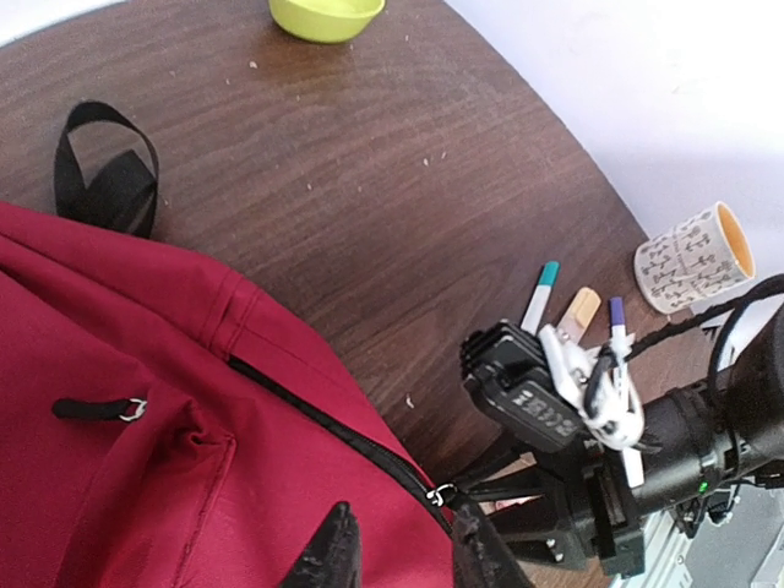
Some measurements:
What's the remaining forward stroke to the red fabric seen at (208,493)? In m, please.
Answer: about 0.046 meters
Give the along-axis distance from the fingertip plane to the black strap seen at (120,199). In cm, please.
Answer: about 11.7 centimeters
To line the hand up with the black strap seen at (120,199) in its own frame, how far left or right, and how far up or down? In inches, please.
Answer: 5.8 inches to the left, 2.6 inches up
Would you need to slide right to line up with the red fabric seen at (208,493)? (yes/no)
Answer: no
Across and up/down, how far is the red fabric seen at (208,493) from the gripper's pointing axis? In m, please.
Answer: 0.088 meters to the left, 0.054 meters down
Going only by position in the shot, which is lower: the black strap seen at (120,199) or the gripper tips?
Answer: the gripper tips
